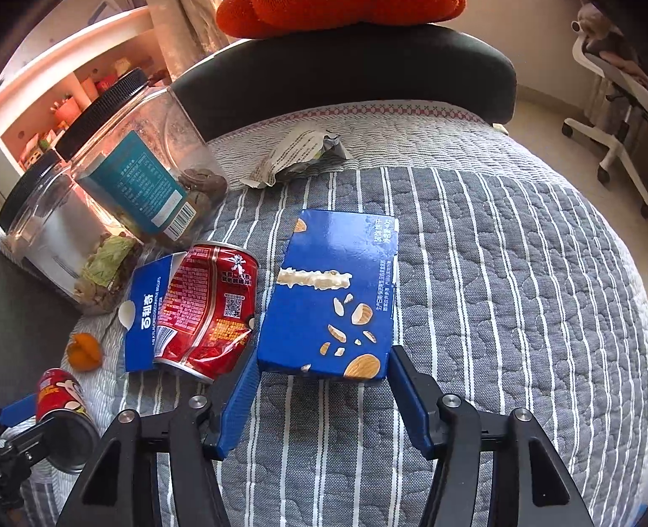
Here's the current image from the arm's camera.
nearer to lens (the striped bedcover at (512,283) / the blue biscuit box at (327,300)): The blue biscuit box.
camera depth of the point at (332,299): 11.3 cm.
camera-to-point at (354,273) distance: 11.9 cm.
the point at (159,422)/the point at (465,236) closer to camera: The point at (159,422).
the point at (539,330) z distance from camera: 12.4 cm.
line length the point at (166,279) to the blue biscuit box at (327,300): 13.2 cm.
